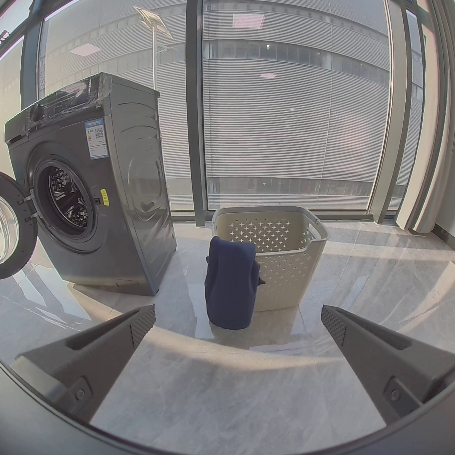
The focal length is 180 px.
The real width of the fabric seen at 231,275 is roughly six inches.
